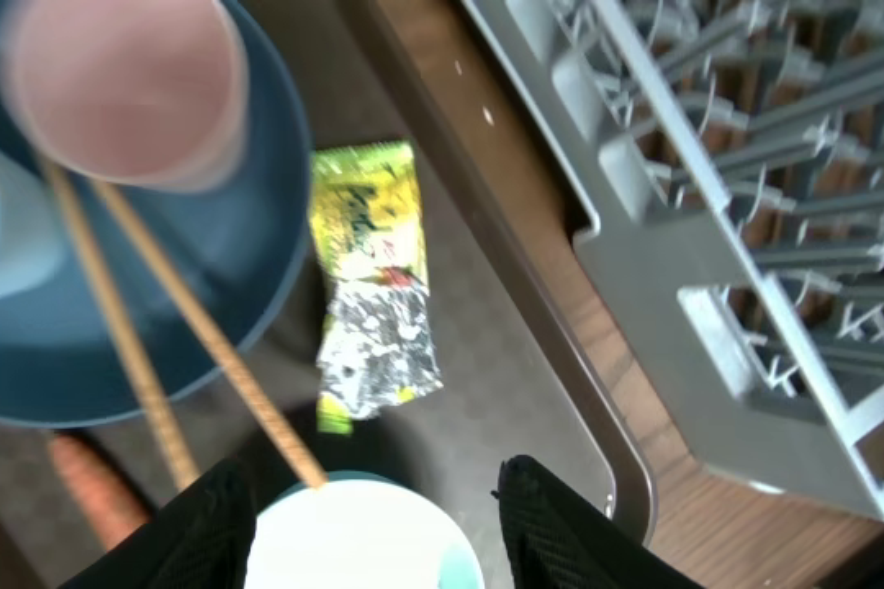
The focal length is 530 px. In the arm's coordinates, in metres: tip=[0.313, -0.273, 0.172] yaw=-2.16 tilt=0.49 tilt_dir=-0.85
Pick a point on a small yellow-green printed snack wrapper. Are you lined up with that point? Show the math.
Small yellow-green printed snack wrapper: at (377, 362)
Where the gripper would land: (329, 383)
Offset right in the image ≈ 0.025 m
Offset up in the image ≈ 0.004 m
Image right, in the arm's axes = (cos(yaw), sin(yaw)) = (cos(-2.16), sin(-2.16)) = (-0.556, -0.831)
Image up, in the arm's axes = (-sin(yaw), cos(yaw)) = (0.831, -0.556)
Move = offset right · image right + offset up · image up = 0.025 · (-0.556, -0.831) + 0.004 · (0.831, -0.556) = (-0.011, -0.023) m
Target = tip + move = (0.313, -0.273) + (-0.011, -0.023) = (0.302, -0.296) m
Distance to move = √((-0.011)² + (-0.023)²) = 0.025 m
Lined up (within 0.02 m)? 0.025 ≥ 0.02, so no
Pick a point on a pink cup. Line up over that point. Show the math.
Pink cup: at (123, 67)
Where the gripper would land: (329, 383)
Offset right in the image ≈ -0.073 m
Offset up in the image ≈ 0.110 m
Image right, in the arm's axes = (cos(yaw), sin(yaw)) = (cos(-2.16), sin(-2.16)) = (-0.556, -0.831)
Image up, in the arm's axes = (-sin(yaw), cos(yaw)) = (0.831, -0.556)
Move = offset right · image right + offset up · image up = -0.073 · (-0.556, -0.831) + 0.110 · (0.831, -0.556) = (0.132, 0.000) m
Target = tip + move = (0.313, -0.273) + (0.132, 0.000) = (0.445, -0.273) m
Distance to move = √(0.132² + 0.000²) = 0.132 m
Lined up before the move (within 0.02 m)? 0.132 ≥ 0.02, so no
